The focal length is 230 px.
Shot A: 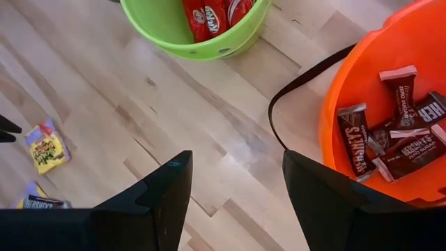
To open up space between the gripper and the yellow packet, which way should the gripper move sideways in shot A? Right.
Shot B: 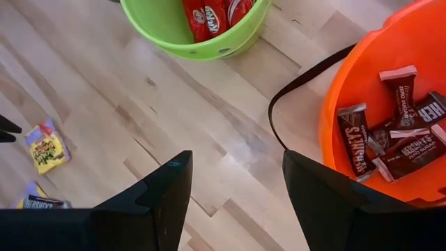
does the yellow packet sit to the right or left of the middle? Left.
